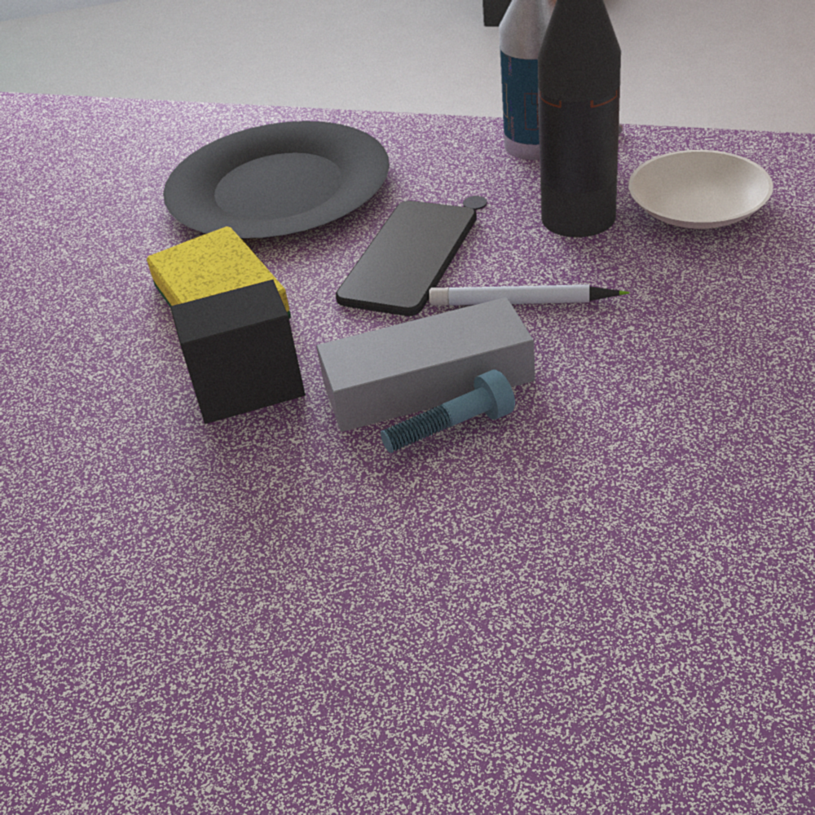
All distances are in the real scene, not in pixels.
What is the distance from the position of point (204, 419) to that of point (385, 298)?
0.551 feet

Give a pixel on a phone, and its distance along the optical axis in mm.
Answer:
(407,258), 838 mm

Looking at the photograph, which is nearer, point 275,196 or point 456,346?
point 456,346

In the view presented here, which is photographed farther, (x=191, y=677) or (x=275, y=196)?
(x=275, y=196)

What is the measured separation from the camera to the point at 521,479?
2.167ft

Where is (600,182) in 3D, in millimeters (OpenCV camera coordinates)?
(147, -172, 821)

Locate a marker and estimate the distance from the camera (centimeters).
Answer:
(521, 294), 78.4 centimeters

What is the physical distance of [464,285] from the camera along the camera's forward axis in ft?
2.683

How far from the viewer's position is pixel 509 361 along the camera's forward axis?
0.710 m

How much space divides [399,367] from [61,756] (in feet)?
0.997

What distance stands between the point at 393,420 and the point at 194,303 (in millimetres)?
153

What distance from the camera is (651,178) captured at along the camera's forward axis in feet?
2.892

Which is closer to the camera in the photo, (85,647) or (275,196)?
(85,647)

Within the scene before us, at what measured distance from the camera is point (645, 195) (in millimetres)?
869

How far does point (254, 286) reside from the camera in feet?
2.368

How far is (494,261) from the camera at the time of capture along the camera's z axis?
0.838m

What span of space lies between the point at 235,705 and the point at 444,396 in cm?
25.0

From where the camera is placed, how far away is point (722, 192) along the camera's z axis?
0.871 m

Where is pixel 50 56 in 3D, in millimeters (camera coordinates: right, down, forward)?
(-1196, -1174, 3607)
